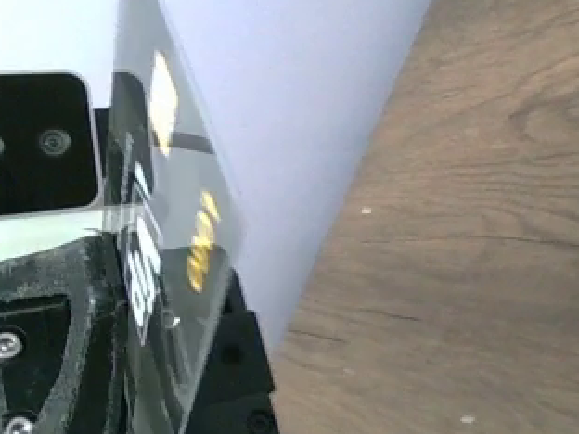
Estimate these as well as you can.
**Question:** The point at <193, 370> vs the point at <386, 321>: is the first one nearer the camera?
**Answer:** Yes.

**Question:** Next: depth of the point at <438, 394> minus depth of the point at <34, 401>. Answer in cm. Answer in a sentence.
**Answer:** The depth of the point at <438, 394> exceeds that of the point at <34, 401> by 26.5 cm.

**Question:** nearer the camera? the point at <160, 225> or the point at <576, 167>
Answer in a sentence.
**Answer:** From the camera's viewpoint, the closer of the point at <160, 225> and the point at <576, 167> is the point at <160, 225>.

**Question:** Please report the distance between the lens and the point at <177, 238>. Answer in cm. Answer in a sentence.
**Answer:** In camera coordinates, the point at <177, 238> has a depth of 9.2 cm.

